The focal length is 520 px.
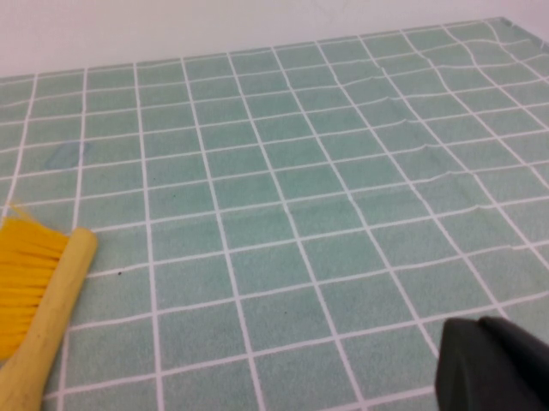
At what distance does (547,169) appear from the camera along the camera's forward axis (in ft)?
1.351

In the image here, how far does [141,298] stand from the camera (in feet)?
1.034

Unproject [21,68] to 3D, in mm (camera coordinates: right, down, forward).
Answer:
(-255, -151, 532)

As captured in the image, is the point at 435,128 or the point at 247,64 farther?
the point at 247,64

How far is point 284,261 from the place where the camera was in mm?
338

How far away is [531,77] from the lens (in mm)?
526

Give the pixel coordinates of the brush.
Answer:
(43, 300)

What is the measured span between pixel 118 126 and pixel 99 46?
0.131 metres

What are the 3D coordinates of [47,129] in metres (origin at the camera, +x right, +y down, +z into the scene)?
(-0.196, -0.076, 0.457)

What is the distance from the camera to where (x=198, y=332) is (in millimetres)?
297

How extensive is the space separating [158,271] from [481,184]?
24.8cm

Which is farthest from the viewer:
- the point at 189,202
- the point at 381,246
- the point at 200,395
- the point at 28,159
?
the point at 28,159

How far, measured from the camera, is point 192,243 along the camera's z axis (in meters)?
0.350

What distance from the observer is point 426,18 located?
0.614 m

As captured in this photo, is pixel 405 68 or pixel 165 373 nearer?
pixel 165 373

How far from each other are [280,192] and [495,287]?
0.160 metres

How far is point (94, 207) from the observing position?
378mm

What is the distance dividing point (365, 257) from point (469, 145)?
164mm
